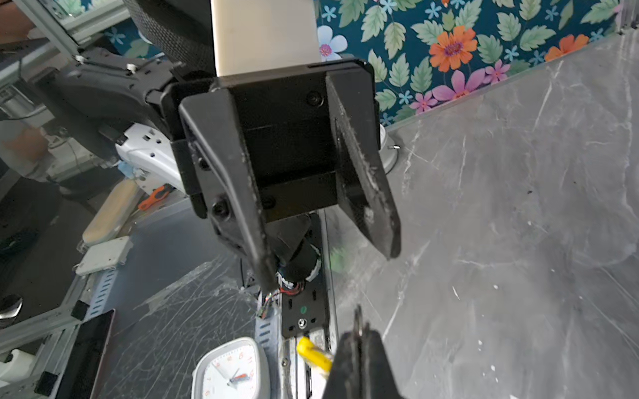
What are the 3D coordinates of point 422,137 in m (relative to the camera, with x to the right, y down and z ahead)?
(0.208, -0.117, 0.642)

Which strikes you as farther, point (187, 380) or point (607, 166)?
point (187, 380)

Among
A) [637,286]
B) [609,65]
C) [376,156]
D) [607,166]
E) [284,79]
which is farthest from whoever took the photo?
[609,65]

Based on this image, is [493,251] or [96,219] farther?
[96,219]

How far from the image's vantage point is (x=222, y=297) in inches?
24.27

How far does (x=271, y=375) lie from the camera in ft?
1.637

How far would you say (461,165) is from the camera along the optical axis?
1.850 feet

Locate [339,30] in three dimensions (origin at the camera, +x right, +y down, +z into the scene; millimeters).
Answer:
(42, -313, 629)

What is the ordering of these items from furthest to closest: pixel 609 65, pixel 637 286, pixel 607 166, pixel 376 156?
pixel 609 65, pixel 607 166, pixel 637 286, pixel 376 156

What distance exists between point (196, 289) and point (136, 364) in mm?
127

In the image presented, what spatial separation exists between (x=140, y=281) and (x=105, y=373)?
0.493 feet

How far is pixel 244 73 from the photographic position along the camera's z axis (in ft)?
0.518

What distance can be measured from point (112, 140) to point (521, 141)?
60.2 cm

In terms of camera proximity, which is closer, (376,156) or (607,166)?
(376,156)

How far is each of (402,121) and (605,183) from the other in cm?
37.0

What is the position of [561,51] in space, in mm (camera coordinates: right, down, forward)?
(548, -313, 674)

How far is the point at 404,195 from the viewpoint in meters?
0.579

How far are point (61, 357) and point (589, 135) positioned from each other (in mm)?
963

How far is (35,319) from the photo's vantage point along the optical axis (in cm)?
76.6

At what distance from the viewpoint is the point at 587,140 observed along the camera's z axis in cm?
48.6

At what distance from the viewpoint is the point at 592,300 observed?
375 mm

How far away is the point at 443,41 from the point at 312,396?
72.1 centimetres

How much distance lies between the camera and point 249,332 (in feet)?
1.814
